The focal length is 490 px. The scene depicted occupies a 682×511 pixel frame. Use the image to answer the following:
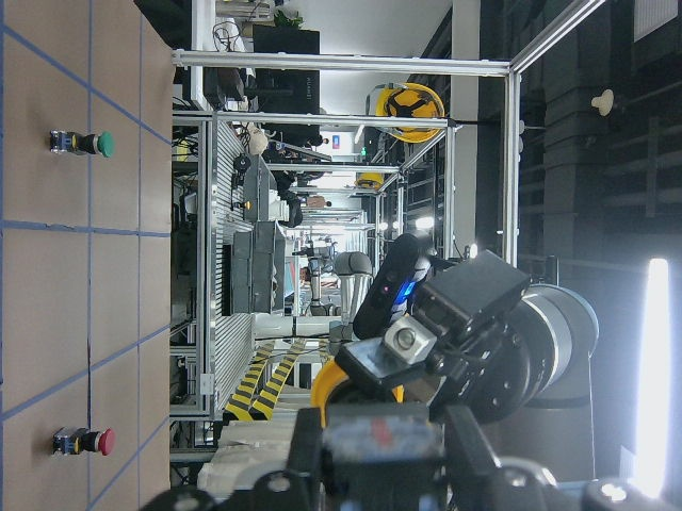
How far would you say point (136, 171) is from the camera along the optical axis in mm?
1054

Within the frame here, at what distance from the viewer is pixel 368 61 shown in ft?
4.307

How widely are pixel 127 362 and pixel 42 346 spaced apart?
1.088 feet

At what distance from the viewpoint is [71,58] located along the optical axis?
0.768 m

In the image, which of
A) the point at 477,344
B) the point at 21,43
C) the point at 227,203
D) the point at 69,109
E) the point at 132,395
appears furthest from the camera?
the point at 227,203

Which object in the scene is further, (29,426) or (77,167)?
(77,167)

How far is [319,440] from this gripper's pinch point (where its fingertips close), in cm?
2.2

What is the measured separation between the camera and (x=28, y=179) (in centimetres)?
65.7

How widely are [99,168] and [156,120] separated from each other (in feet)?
1.134

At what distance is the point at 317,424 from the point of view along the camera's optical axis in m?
0.159

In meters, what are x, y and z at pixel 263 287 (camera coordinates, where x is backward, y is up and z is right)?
(-2.101, -0.130, -0.341)

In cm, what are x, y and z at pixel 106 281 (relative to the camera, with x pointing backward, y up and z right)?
(-90.9, -4.4, -43.8)

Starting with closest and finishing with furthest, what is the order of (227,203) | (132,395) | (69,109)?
1. (69,109)
2. (132,395)
3. (227,203)

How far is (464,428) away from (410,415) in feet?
0.083

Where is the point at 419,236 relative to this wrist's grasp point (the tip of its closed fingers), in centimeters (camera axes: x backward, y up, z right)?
(-17.9, 7.2, 3.9)

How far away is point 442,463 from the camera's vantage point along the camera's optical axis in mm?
152

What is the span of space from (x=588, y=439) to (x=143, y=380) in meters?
0.983

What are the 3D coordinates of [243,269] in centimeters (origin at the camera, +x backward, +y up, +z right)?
(-208.2, -5.2, -42.3)

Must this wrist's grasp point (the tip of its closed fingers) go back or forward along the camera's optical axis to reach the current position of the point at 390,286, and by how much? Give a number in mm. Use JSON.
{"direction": "forward", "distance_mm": 181}

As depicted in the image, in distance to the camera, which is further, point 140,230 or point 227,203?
point 227,203

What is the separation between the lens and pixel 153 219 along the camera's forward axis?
1.171 meters

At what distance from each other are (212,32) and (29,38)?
157.1 cm

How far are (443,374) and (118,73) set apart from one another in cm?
96.6

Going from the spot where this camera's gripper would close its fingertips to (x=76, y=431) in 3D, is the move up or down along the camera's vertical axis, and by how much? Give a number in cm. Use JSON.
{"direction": "down", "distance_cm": 20.7}

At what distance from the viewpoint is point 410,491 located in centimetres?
15.1

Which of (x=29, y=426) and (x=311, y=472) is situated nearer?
(x=311, y=472)

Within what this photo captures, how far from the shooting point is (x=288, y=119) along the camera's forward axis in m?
1.879
